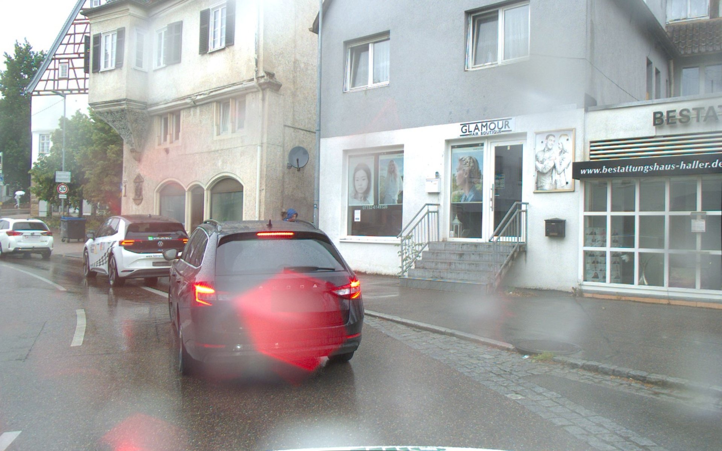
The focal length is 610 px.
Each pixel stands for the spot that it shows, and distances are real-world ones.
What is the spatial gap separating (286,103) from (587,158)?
10.6 m

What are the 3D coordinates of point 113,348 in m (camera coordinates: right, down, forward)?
(-5.31, 2.53, 12.72)

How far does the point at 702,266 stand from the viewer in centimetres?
1083

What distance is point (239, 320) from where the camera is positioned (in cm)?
526

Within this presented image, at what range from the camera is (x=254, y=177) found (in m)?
19.6

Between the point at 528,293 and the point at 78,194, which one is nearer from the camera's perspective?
the point at 528,293

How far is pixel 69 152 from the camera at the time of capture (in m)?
40.3

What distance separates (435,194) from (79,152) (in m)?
34.4

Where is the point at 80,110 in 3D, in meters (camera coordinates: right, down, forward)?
(-19.93, -7.38, 42.27)

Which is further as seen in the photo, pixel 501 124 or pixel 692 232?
pixel 501 124

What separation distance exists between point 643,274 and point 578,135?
2994mm

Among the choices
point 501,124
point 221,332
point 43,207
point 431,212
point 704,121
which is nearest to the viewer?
point 221,332

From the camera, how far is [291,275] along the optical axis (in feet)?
17.6

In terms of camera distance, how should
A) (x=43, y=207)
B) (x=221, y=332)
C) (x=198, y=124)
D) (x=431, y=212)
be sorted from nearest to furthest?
(x=221, y=332) → (x=431, y=212) → (x=198, y=124) → (x=43, y=207)

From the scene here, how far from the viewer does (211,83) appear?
2088 centimetres

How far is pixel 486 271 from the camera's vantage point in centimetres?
1260

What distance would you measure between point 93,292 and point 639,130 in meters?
11.5

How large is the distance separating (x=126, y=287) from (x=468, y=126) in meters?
8.48

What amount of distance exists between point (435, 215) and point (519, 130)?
284cm

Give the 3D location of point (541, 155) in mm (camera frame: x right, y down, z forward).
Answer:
(3773, -1365, 13111)

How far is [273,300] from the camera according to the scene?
5317 mm

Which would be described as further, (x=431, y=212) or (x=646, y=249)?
(x=431, y=212)

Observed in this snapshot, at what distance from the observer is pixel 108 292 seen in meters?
13.0
